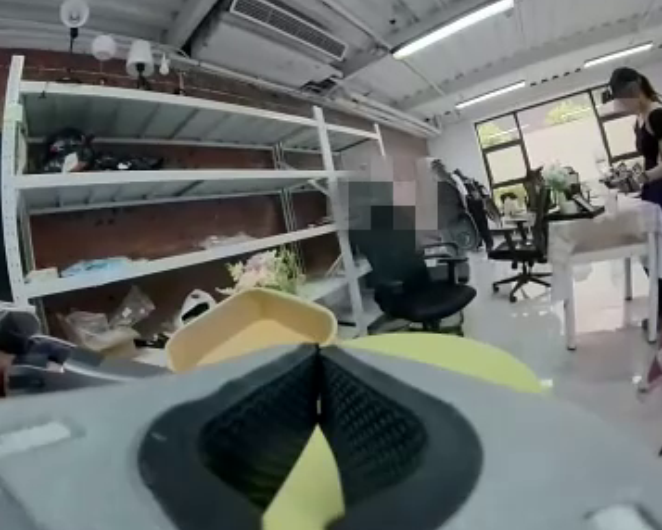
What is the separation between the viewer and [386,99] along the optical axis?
442.0cm

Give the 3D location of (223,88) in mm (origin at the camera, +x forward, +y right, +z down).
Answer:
(2239, -1037, -1678)

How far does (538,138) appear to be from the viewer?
4.535 meters

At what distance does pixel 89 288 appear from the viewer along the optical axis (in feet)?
4.721

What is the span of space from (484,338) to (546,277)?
116.0cm

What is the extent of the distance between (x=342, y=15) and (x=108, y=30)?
2.166 meters

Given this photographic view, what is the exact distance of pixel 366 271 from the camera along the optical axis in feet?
8.302

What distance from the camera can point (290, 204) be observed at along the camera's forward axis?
267.6cm

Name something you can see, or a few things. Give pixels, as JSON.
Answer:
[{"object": "table", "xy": [445, 364]}, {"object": "container", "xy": [251, 325]}]

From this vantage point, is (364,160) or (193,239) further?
(364,160)

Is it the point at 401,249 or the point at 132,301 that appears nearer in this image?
the point at 132,301

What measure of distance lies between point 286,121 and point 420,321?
66.14 inches

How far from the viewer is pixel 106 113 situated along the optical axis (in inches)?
45.44

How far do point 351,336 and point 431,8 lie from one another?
10.833 ft

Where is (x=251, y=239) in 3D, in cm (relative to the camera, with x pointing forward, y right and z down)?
(171.0, -49.7, -14.8)

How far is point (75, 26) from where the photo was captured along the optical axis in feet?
2.654

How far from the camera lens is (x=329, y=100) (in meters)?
3.180
